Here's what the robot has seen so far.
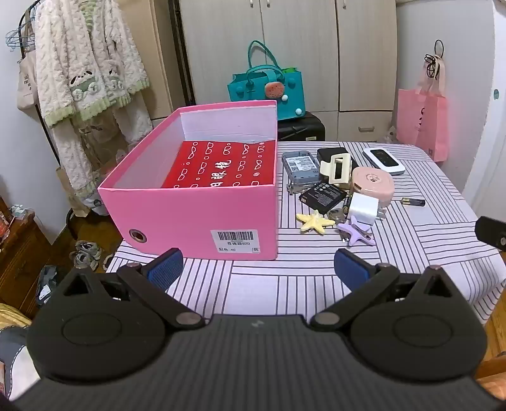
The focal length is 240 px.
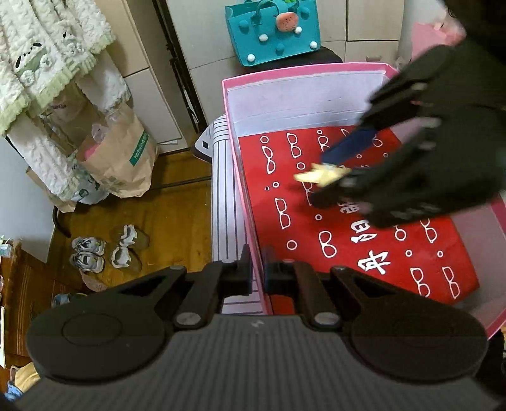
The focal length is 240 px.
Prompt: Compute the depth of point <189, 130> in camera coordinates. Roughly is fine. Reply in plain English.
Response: From where the picture was taken, point <189, 130> is about 1264 millimetres away.

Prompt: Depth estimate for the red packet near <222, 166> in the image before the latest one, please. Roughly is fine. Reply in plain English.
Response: The camera's distance to the red packet near <222, 166> in the image before the latest one comes out to 421 millimetres.

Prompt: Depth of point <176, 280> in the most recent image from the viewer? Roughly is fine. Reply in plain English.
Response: The z-distance from the camera to point <176, 280> in the most recent image is 81 millimetres.

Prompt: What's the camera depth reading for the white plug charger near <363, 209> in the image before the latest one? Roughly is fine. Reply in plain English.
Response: The white plug charger near <363, 209> in the image before the latest one sits 299 millimetres from the camera.

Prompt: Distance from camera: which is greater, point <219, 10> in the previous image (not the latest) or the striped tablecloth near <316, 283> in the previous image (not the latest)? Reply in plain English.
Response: Of the two, point <219, 10> in the previous image (not the latest) and the striped tablecloth near <316, 283> in the previous image (not the latest), the farther is point <219, 10> in the previous image (not the latest).

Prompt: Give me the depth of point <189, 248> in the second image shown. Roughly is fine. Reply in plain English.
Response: The distance from the camera to point <189, 248> in the second image shown is 962 millimetres.

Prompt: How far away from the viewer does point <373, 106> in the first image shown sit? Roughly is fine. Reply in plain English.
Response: Looking through the camera, point <373, 106> in the first image shown is about 1095 millimetres away.

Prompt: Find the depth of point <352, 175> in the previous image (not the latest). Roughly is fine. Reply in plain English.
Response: Relative to the camera, point <352, 175> in the previous image (not the latest) sits at a depth of 359 millimetres.

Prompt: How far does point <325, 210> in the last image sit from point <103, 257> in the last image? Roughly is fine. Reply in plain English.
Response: The distance separating point <103, 257> in the last image and point <325, 210> in the last image is roughly 1148 millimetres.

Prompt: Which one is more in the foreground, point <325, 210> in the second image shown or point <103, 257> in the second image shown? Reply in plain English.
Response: Comparing how far point <325, 210> in the second image shown and point <103, 257> in the second image shown are from the camera, the nearer is point <325, 210> in the second image shown.

